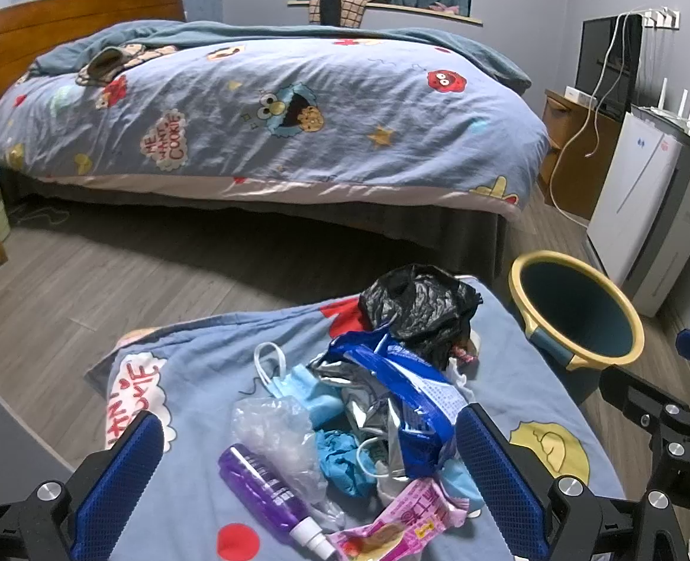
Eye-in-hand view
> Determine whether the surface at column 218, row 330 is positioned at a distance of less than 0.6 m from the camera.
Yes.
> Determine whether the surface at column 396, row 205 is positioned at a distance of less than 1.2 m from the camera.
Yes.
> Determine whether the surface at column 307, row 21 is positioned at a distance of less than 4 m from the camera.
Yes.
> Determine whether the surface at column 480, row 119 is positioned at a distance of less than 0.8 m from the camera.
Yes.
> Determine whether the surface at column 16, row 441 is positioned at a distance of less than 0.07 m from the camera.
No.
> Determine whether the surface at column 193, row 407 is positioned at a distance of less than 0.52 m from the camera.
Yes.
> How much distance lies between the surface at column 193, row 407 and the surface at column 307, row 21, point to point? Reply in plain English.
Just about 3.334 m.
